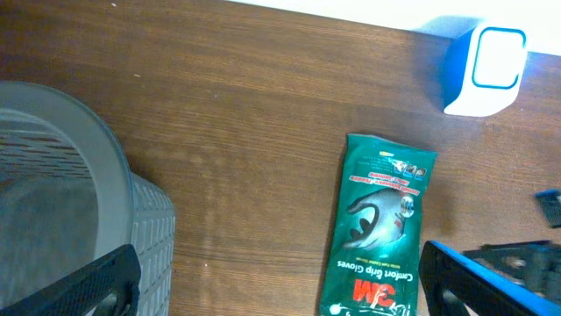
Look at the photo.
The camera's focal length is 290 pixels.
Can you tell how far pixel x=279, y=143 is from the camera in inches? Reply in plain English. The camera is 17.7 inches from pixel x=279, y=143.
Depth to pixel x=368, y=165, please. I need it in inches. Reply in plain English. 17.2 inches.
Report the depth value at pixel x=458, y=160. I need it in inches. Reply in plain English. Around 18.5 inches.
Pixel x=343, y=265 vs pixel x=102, y=151, which is nearer the lens? Reply in plain English. Should be pixel x=102, y=151.
What's the depth of pixel x=220, y=299 in this frame in inches? Reply in plain English. I'd say 16.1 inches.
Tell me how far into the scene pixel x=300, y=219 sits, measured from the camera. I need it in inches. Reply in plain English. It's about 17.1 inches away.
Straight-line distance, pixel x=368, y=165 to pixel x=102, y=151 in inches? Reply in plain English. That's roughly 14.4 inches.
